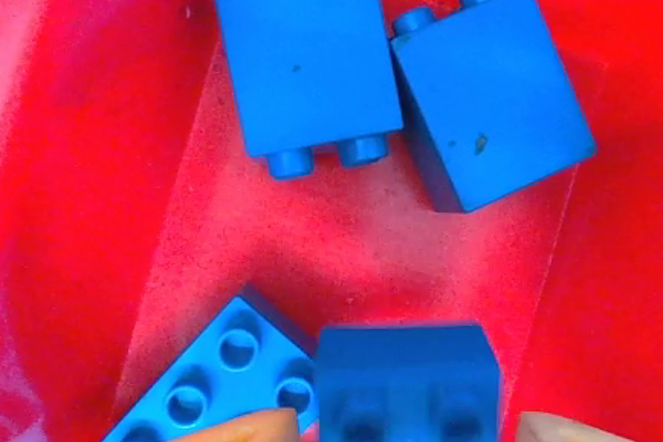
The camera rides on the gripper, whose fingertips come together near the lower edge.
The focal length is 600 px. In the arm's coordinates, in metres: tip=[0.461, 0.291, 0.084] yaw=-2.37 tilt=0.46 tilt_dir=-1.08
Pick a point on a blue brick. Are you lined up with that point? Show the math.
Blue brick: at (405, 378)
Where the gripper would land: (406, 429)
Offset right in the image ≈ 0.000 m
Offset up in the image ≈ 0.008 m
Image right, in the arm's axes = (cos(yaw), sin(yaw)) = (cos(-2.37), sin(-2.37)) = (-0.717, -0.697)
Image up, in the arm's axes = (-sin(yaw), cos(yaw)) = (0.697, -0.717)
Move = offset right × image right + offset up × image up = 0.000 × (-0.717, -0.697) + 0.008 × (0.697, -0.717) = (0.006, -0.006) m
Goal = tip + move = (0.461, 0.291) + (0.006, -0.006) = (0.467, 0.285) m
Length of the move = √(0.006² + (-0.006)²) = 0.008 m
Lined up (within 0.02 m)? 0.008 < 0.02, so yes
